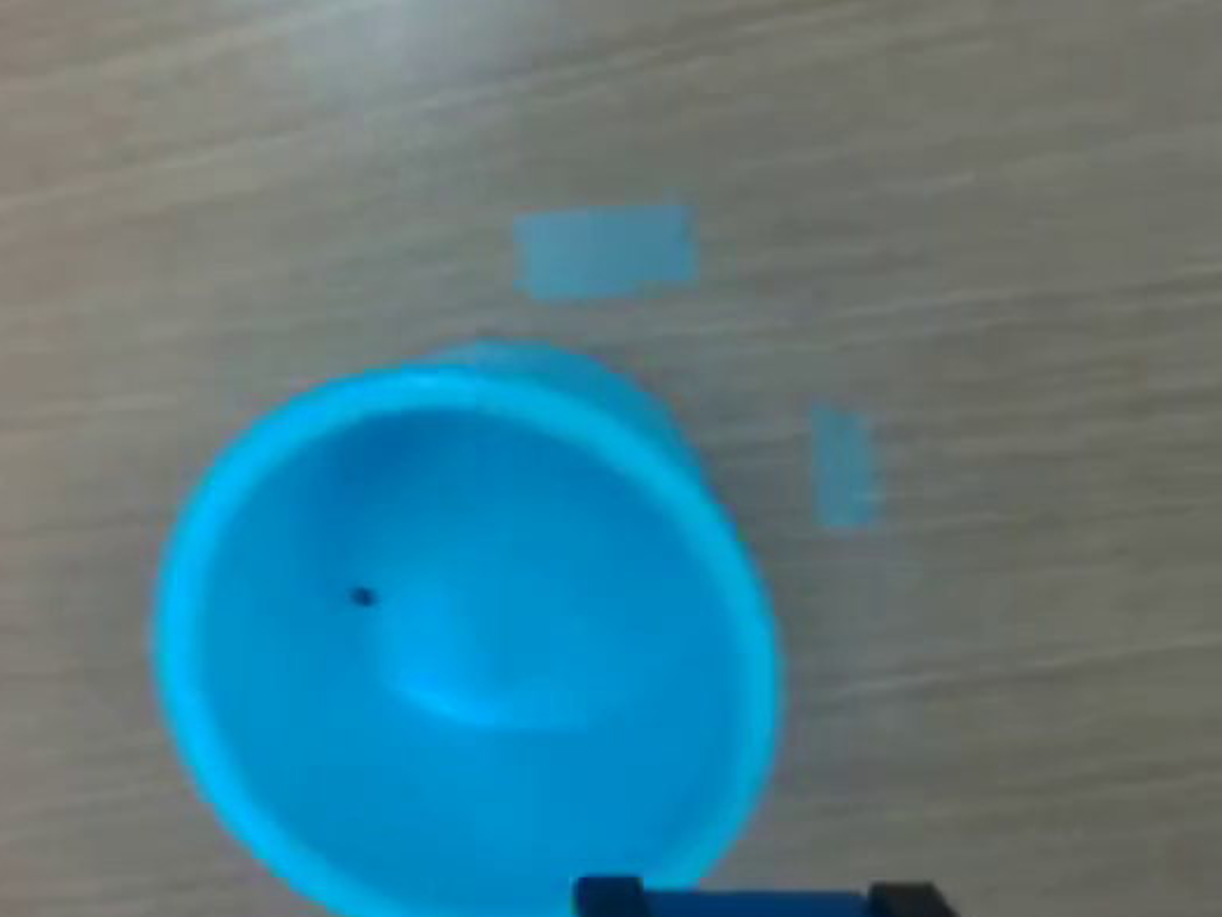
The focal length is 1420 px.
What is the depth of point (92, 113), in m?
0.286
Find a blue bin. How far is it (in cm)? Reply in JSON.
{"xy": [467, 635], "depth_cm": 29.8}
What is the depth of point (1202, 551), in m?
0.275
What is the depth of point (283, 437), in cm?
22.1
